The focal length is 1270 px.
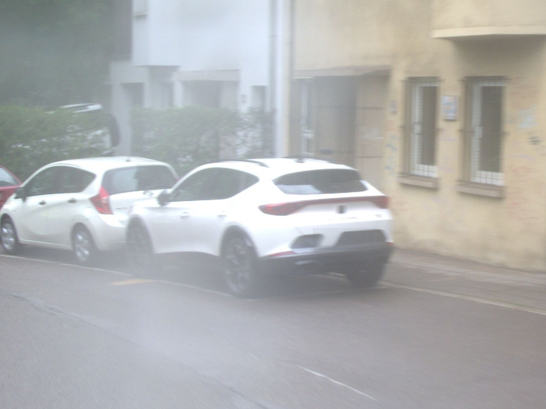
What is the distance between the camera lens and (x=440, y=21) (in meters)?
17.2

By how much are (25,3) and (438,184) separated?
65.7ft

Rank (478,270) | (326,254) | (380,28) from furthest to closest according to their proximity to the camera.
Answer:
1. (380,28)
2. (478,270)
3. (326,254)

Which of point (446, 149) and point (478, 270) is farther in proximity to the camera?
point (446, 149)

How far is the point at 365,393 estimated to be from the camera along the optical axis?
335 inches

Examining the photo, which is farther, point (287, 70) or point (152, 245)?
point (287, 70)

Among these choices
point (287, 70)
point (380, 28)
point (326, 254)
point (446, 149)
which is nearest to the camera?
point (326, 254)

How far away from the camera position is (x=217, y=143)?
21.8m

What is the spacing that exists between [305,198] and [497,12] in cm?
340

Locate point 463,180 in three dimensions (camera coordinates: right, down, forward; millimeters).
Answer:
(2497, -313, 16718)

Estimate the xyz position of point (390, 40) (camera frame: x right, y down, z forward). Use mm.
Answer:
(1719, -2390, 18605)

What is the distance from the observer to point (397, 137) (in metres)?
18.5

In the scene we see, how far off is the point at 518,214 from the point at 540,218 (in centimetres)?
53

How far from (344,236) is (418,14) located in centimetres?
529

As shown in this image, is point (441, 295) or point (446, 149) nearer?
point (441, 295)

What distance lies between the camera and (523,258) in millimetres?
15336

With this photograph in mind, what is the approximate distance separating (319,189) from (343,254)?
75 centimetres

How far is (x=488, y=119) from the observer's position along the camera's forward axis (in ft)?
53.7

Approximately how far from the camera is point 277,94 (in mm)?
22589

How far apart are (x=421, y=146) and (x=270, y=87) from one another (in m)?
6.04

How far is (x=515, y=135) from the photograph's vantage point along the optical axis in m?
15.4

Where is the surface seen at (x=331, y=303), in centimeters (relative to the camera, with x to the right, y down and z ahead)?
(62, 104, 1340)

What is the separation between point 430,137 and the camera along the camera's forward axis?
1789 centimetres
